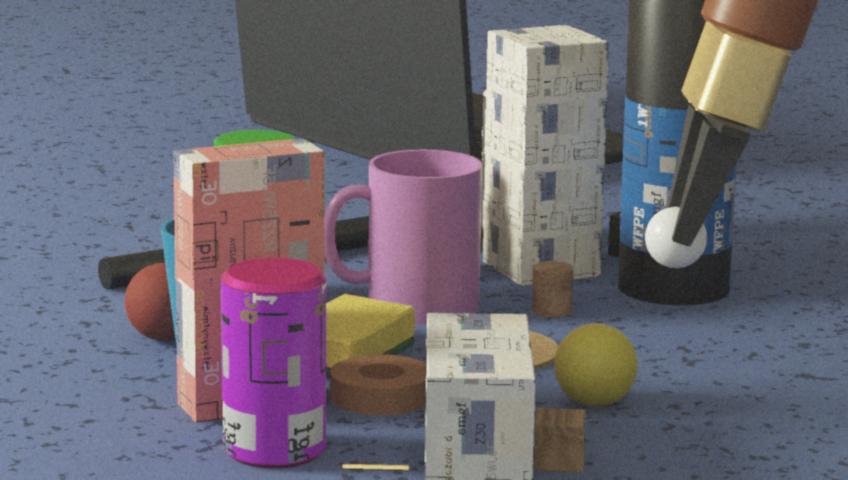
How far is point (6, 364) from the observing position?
1680 mm

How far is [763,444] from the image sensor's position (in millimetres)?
1550

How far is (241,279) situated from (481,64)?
122.5cm

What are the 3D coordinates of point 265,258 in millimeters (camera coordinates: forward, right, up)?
(1517, -102, -12)

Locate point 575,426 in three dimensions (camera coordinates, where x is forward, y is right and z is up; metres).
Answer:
(1.490, 0.095, -0.117)

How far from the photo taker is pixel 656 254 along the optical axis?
1.542 m

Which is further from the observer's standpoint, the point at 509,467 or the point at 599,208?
the point at 599,208

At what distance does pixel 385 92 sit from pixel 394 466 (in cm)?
75.3

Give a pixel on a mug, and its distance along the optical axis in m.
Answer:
[418,231], 1.757 m

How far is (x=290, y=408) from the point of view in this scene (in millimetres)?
1485

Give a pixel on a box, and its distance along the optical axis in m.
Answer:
[479,397], 1.440 m

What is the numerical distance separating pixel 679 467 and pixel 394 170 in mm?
412

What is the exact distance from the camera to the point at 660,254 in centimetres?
153.9

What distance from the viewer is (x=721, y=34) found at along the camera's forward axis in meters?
1.492

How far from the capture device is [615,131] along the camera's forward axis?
7.773 ft

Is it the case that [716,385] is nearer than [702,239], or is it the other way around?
[702,239]

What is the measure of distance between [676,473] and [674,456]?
2.9 centimetres

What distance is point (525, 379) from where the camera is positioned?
143.7 centimetres

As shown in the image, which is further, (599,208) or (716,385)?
(599,208)
